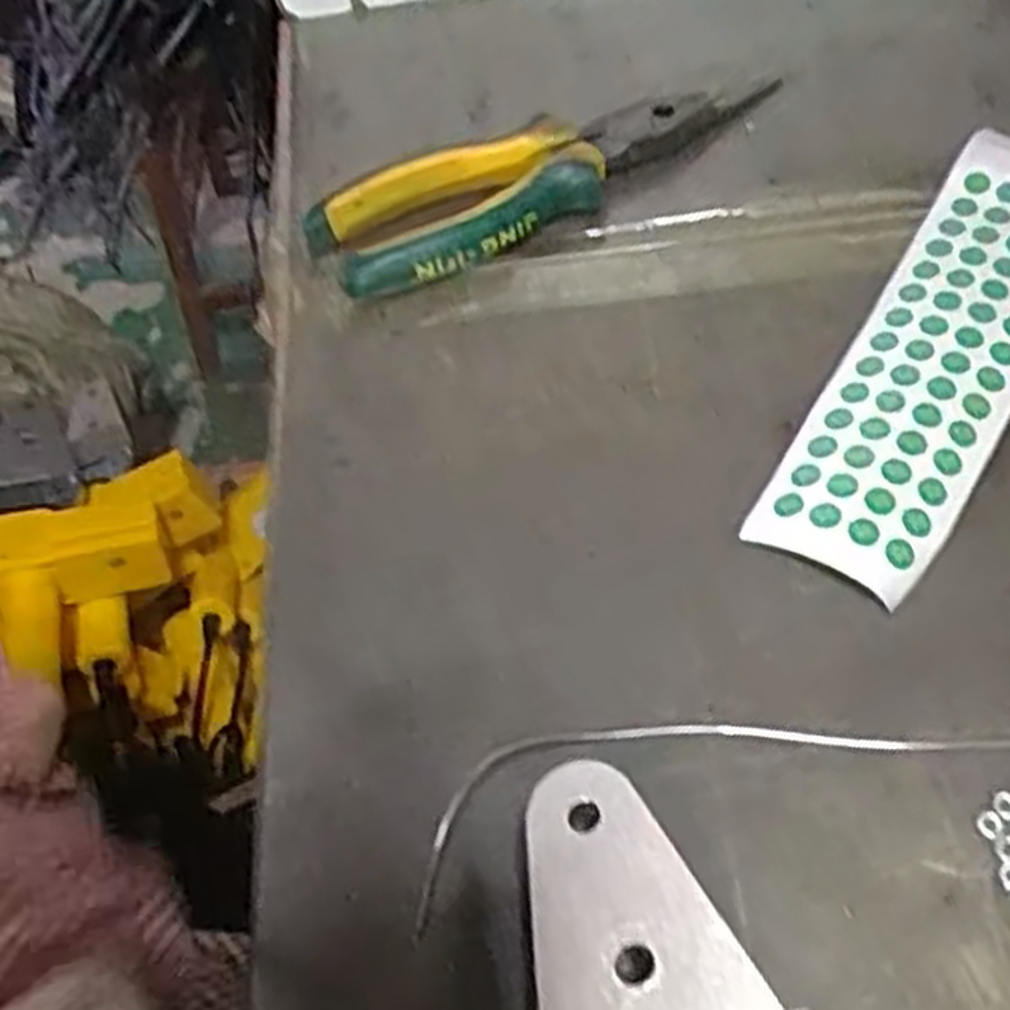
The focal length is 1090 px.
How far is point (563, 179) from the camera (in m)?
0.415
